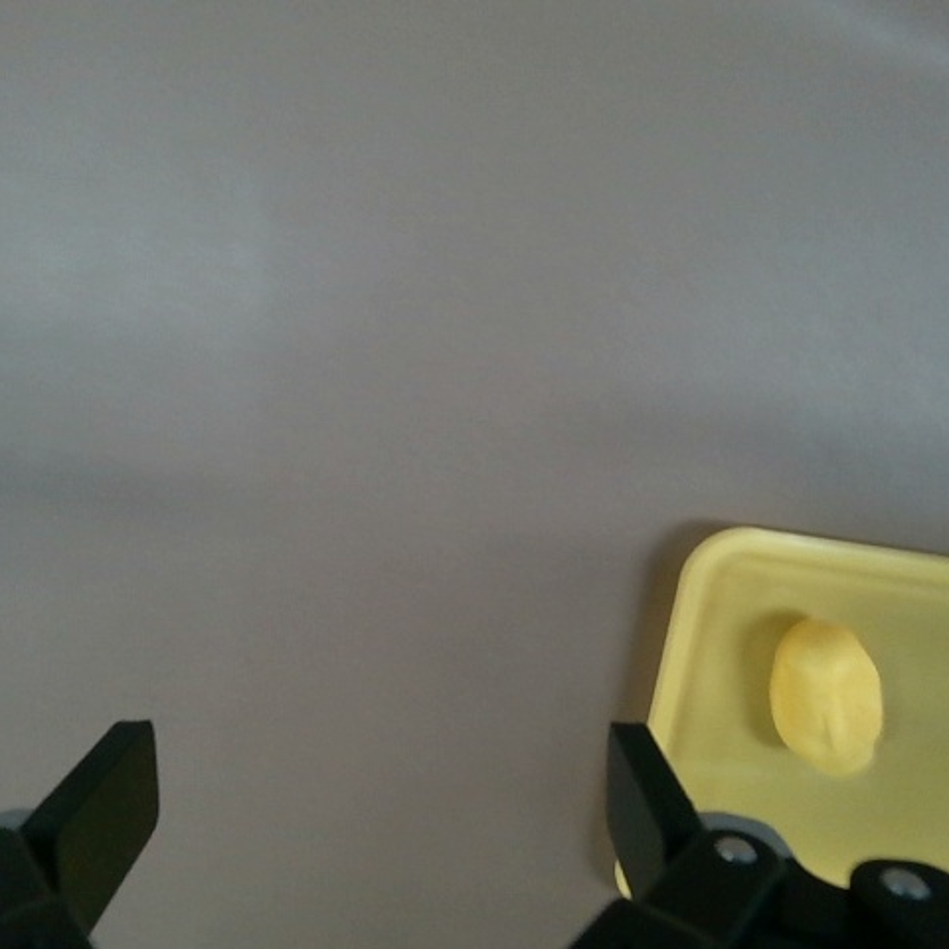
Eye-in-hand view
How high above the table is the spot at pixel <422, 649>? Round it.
0 cm
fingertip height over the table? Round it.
31 cm
